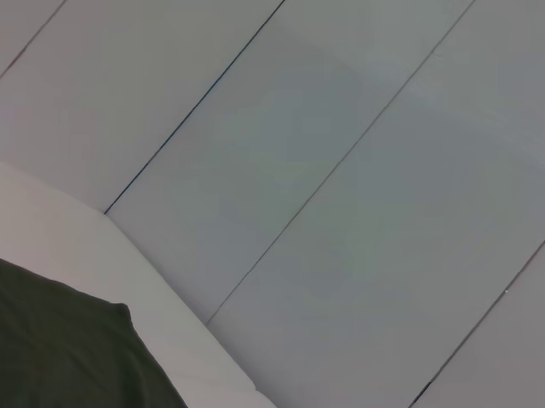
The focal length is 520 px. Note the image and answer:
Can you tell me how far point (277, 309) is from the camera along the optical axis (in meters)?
1.03

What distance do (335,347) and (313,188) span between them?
0.32m

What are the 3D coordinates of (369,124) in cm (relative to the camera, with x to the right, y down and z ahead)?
(20.2, -16.6, 109.7)

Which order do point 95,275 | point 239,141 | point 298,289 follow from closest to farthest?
point 95,275
point 298,289
point 239,141

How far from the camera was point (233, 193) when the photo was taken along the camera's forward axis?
116.4cm

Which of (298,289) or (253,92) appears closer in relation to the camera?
(298,289)

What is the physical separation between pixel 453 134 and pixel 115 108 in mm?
695

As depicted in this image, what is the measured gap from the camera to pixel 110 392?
0.52 m

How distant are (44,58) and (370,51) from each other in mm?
660

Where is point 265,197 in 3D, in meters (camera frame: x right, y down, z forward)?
(-0.016, -0.014, 1.130)

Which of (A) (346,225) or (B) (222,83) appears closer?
(A) (346,225)

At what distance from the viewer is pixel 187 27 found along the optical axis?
1145mm

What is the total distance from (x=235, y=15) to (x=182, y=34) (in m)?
0.15

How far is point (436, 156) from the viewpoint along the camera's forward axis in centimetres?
101.4

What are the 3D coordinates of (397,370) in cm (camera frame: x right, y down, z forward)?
(21.3, 28.5, 90.4)

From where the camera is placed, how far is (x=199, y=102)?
50.47 inches

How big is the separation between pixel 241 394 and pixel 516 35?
0.84 m

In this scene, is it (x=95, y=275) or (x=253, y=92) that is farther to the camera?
(x=253, y=92)

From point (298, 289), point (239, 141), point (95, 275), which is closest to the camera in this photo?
point (95, 275)

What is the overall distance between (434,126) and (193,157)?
54.3 centimetres

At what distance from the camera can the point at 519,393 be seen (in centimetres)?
82.3

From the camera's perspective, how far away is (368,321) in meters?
0.95

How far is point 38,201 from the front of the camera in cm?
94.8
